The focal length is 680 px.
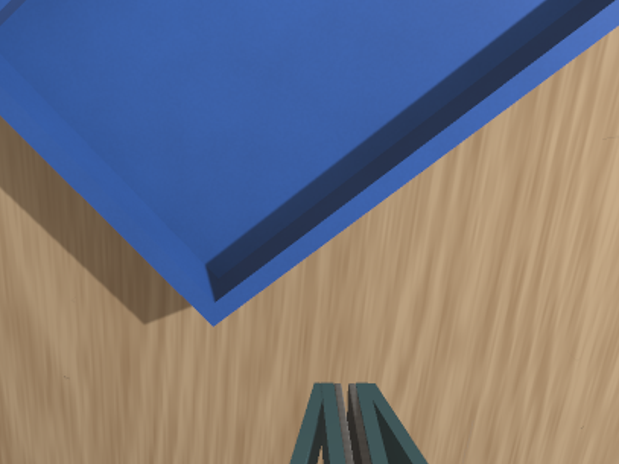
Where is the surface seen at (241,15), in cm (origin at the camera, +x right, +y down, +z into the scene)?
(-1.7, -5.2, 16.5)

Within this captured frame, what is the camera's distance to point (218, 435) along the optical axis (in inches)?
8.58

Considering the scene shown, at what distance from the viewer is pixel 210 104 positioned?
173 mm

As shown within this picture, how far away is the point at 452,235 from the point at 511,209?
0.057 feet

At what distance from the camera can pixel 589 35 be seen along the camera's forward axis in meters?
0.158

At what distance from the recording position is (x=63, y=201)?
0.604ft

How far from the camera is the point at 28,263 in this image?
19.1 centimetres

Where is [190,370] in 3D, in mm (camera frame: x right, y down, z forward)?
(-36, 42, 208)

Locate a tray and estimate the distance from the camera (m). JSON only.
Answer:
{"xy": [307, 35], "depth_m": 0.167}

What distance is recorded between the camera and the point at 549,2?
168mm

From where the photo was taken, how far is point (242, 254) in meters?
0.190

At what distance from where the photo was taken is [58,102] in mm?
170
